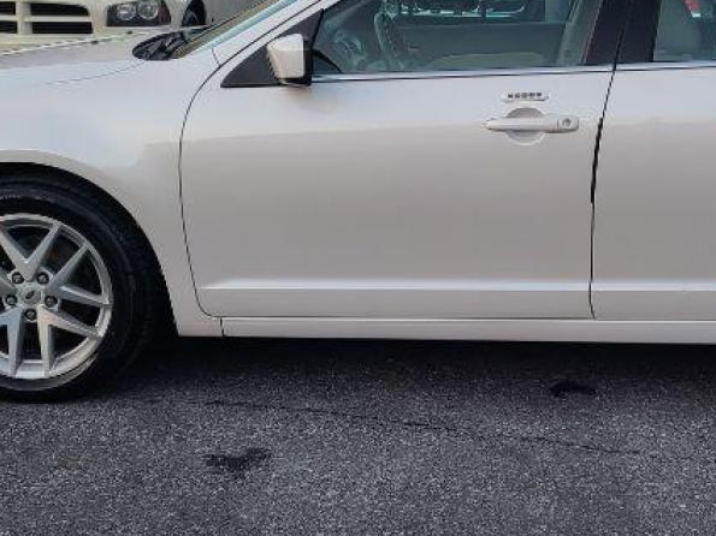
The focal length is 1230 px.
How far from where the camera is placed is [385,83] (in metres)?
3.78

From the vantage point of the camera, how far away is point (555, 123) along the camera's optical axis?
143 inches

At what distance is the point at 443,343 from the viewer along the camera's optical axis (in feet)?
15.2

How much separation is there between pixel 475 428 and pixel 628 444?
47cm

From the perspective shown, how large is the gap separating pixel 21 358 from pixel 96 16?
16.3 ft

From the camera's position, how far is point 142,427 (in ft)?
12.9

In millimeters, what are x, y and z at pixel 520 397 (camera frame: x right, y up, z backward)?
(539, -424, -4090)

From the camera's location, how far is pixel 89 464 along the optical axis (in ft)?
12.1

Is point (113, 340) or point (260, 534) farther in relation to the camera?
point (113, 340)

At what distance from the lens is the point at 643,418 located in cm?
387

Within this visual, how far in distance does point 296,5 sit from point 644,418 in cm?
171

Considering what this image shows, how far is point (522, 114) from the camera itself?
3.64 m

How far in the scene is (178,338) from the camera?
4732mm

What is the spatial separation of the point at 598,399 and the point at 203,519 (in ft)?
4.54

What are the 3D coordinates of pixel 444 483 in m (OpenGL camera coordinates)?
(0.25, -0.59, -3.49)

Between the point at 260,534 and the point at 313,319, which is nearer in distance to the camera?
the point at 260,534

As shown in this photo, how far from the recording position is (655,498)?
3.34 metres

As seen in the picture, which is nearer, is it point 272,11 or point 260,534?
point 260,534

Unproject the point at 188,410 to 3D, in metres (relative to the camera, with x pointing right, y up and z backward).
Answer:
(-0.52, -0.44, -4.04)

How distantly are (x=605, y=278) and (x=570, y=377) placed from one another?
2.03 ft

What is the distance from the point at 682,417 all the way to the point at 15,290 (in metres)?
2.13
